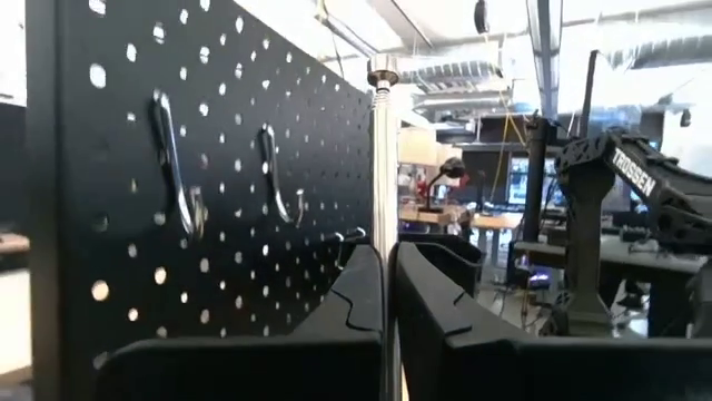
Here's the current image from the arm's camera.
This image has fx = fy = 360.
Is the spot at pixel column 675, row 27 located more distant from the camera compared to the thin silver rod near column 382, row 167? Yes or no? yes
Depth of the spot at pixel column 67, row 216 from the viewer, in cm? 12.0 cm
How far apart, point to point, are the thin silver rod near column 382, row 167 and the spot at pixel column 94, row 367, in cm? 12.7 cm
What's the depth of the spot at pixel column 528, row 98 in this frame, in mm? 3879 mm
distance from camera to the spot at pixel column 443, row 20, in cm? 358.4 cm
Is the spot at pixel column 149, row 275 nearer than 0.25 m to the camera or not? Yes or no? yes
